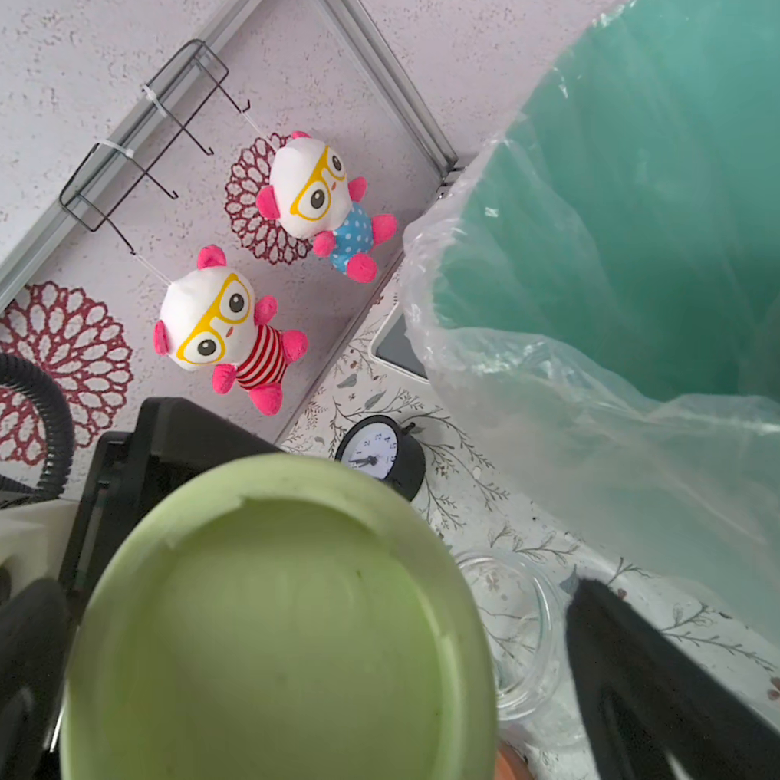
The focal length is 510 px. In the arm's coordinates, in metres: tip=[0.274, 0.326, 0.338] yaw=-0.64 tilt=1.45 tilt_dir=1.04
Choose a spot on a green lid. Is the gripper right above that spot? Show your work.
Green lid: at (280, 650)
Spot straight below the gripper: (321, 612)
Gap right in the picture ~ -0.006 m
Gap up in the picture ~ -0.006 m
Picture right, in the arm's axes = (cos(yaw), sin(yaw)) = (cos(-0.64), sin(-0.64)) = (0.802, -0.597)
Picture up, in the arm's axes = (-sin(yaw), cos(yaw)) = (0.597, 0.802)
Move = gap right * picture right + gap up * picture up = -0.006 * (0.802, -0.597) + (-0.006) * (0.597, 0.802) = (-0.008, -0.001) m
Target = tip + move = (0.274, 0.326) + (-0.008, -0.001) = (0.266, 0.325) m
Distance to move = sqrt((-0.008)**2 + (-0.001)**2) = 0.008 m
Lined up (within 0.02 m)? 0.008 < 0.02, so yes
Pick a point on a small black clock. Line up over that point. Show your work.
Small black clock: at (382, 452)
Spot straight below the gripper: (321, 612)
Gap right in the picture ~ -0.153 m, after correcting for the viewing angle (in raw pixels, the point is right of the landing spot)
Gap up in the picture ~ 0.295 m
Picture right, in the arm's axes = (cos(yaw), sin(yaw)) = (cos(-0.64), sin(-0.64)) = (0.802, -0.597)
Picture up, in the arm's axes = (-sin(yaw), cos(yaw)) = (0.597, 0.802)
Move = gap right * picture right + gap up * picture up = -0.153 * (0.802, -0.597) + 0.295 * (0.597, 0.802) = (0.053, 0.328) m
Target = tip + move = (0.274, 0.326) + (0.053, 0.328) = (0.327, 0.654) m
Distance to move = sqrt(0.053**2 + 0.328**2) = 0.332 m
Lined up before moving (within 0.02 m)? 0.332 >= 0.02, so no
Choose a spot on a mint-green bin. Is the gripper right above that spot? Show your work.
Mint-green bin: at (765, 183)
Spot straight below the gripper: (321, 612)
Gap right in the picture ~ 0.171 m
Gap up in the picture ~ 0.214 m
Picture right, in the arm's axes = (cos(yaw), sin(yaw)) = (cos(-0.64), sin(-0.64)) = (0.802, -0.597)
Picture up, in the arm's axes = (-sin(yaw), cos(yaw)) = (0.597, 0.802)
Move = gap right * picture right + gap up * picture up = 0.171 * (0.802, -0.597) + 0.214 * (0.597, 0.802) = (0.265, 0.070) m
Target = tip + move = (0.274, 0.326) + (0.265, 0.070) = (0.539, 0.396) m
Distance to move = sqrt(0.265**2 + 0.070**2) = 0.274 m
Lined up (within 0.02 m)? 0.274 >= 0.02, so no
